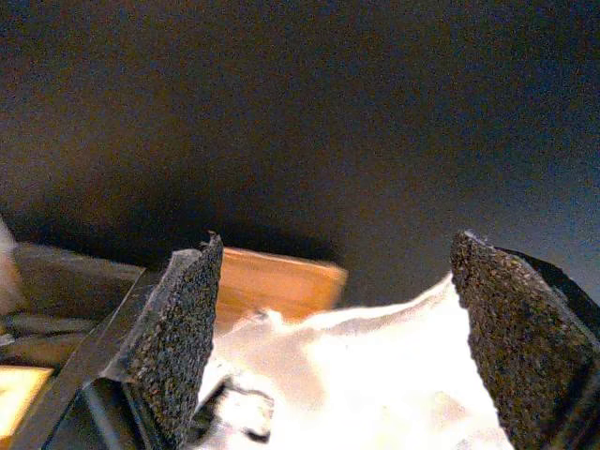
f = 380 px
What's the z-distance of the surface at (249, 114) from the camera? Give it in mm. Roughly is fine. Say it as you would aloud.
=> three hundred eighteen millimetres
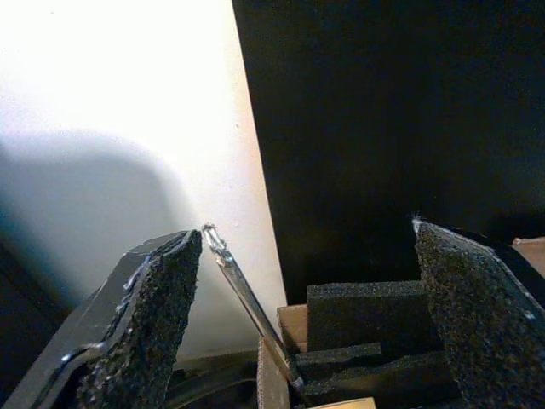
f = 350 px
What's the z-distance of the surface at (496, 377) from the camera? Give it in mm. Roughly is fine. Say it as you would aloud.
=> seventy-one millimetres
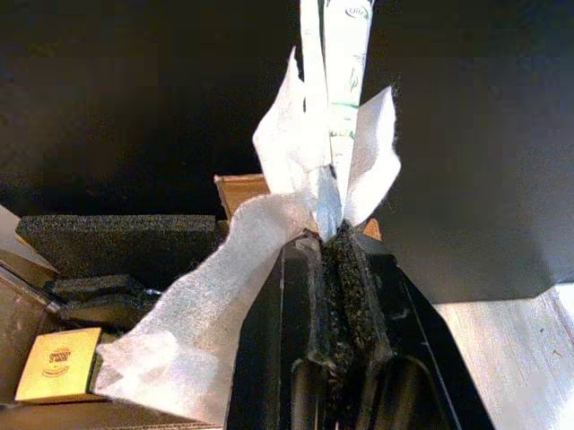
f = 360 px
What's the z-distance of the surface at (56, 348) from the camera? Give it in mm. Roughly is fine. Say it as you would aloud.
=> four hundred thirty-seven millimetres
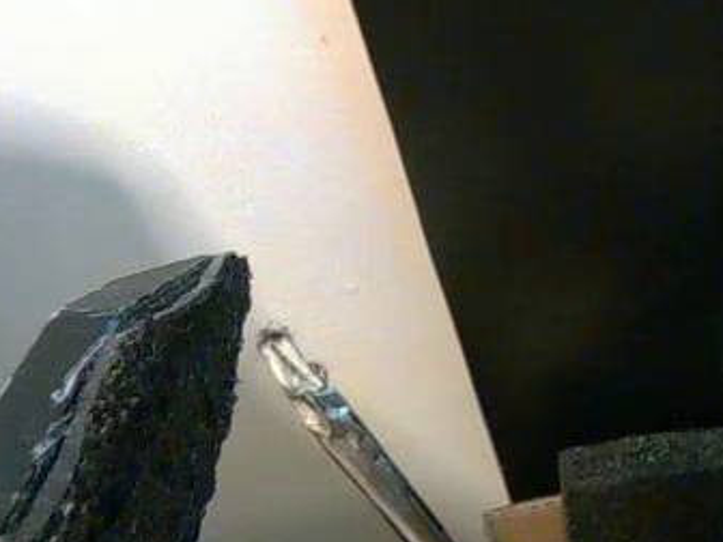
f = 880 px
What's the z-distance of the surface at (304, 24) from the camera? Give it in mm. Roughly is fine. Say it as you would aloud.
=> four hundred eight millimetres
